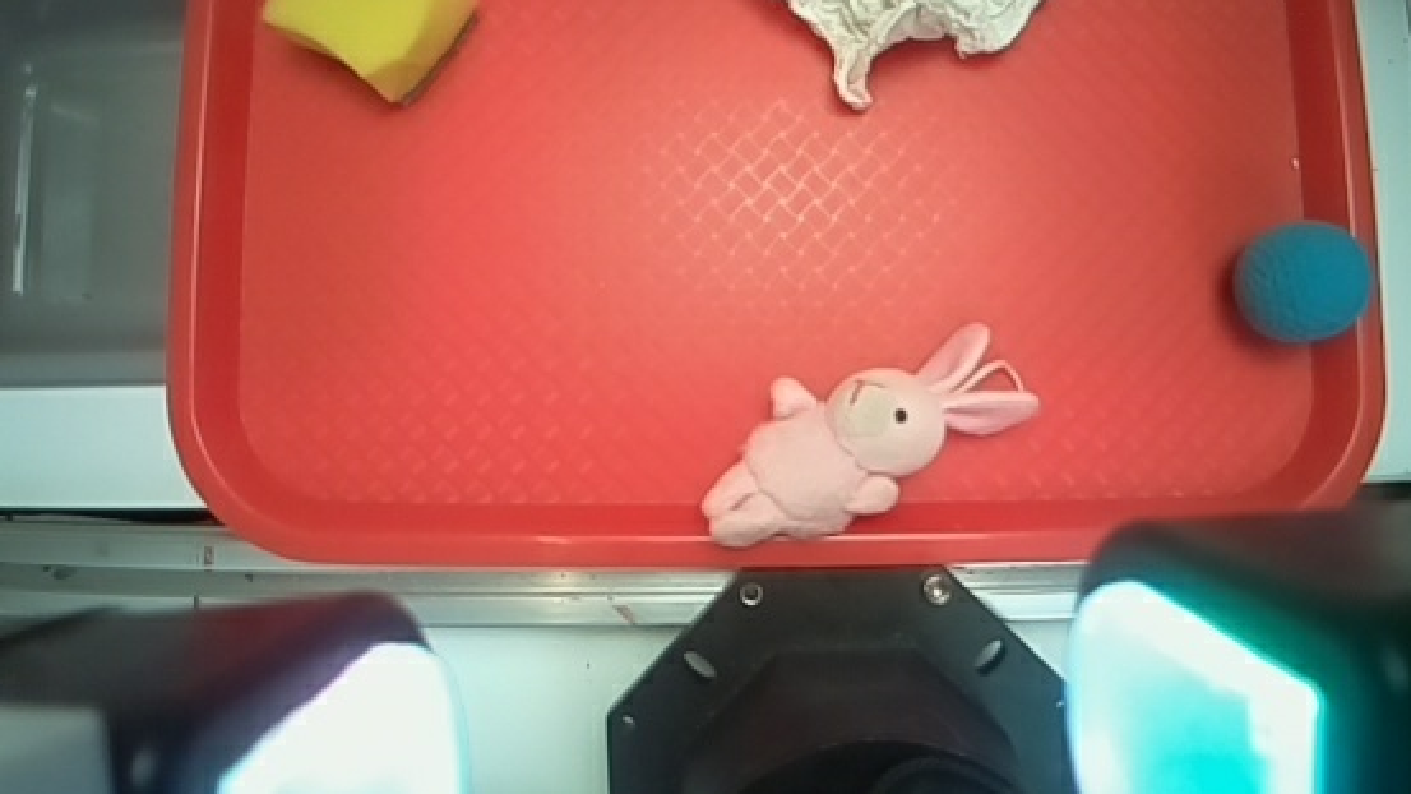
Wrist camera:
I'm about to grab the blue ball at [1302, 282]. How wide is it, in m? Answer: 0.043 metres.
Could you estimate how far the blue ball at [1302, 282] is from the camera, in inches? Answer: 10.4 inches.
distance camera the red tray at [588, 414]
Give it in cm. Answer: 28.1 centimetres.
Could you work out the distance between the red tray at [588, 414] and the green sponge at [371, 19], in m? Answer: 0.145 metres.
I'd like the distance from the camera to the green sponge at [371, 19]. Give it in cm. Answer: 26.3 centimetres.
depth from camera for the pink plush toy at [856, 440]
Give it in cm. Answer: 25.3 centimetres.
